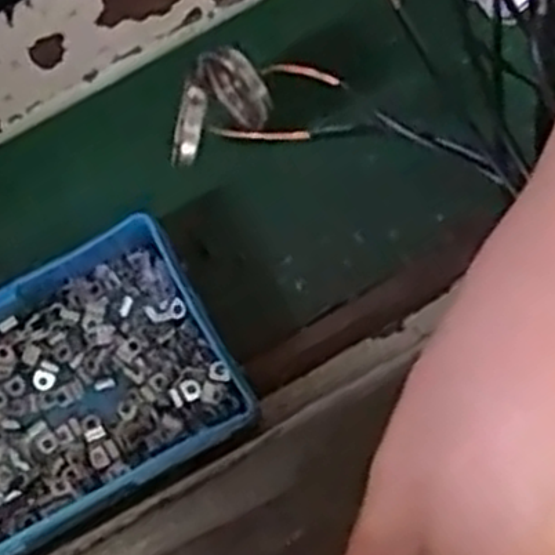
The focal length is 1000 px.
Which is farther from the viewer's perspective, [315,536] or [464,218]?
[464,218]

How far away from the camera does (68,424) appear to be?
0.995 ft

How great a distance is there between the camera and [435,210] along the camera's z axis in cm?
32.0

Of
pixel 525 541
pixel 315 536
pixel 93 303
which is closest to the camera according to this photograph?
pixel 525 541

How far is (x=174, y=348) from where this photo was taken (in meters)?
0.299

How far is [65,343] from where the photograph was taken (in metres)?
0.307

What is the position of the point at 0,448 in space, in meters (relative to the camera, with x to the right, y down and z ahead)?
(-0.084, 0.052, 0.300)

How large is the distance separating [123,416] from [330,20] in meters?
0.150

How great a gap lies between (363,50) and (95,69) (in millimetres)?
89

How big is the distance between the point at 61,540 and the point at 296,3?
0.628 ft

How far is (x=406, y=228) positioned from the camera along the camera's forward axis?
0.322 meters

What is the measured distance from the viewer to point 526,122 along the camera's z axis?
0.914ft

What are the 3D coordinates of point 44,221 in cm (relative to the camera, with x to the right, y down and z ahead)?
(-8.0, -1.9, 34.4)

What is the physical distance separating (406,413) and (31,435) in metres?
0.157

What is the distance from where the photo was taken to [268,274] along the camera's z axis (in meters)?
0.314

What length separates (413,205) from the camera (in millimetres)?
323

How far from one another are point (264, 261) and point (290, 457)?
68 mm

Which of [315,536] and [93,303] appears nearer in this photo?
[315,536]

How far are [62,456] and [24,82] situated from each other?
12.1cm

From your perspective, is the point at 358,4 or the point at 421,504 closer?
the point at 421,504

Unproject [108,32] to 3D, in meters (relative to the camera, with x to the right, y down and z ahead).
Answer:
(-0.055, -0.080, 0.327)

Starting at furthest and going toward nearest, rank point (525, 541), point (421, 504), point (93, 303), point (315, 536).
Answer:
point (93, 303) → point (315, 536) → point (421, 504) → point (525, 541)

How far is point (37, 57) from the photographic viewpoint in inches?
12.84
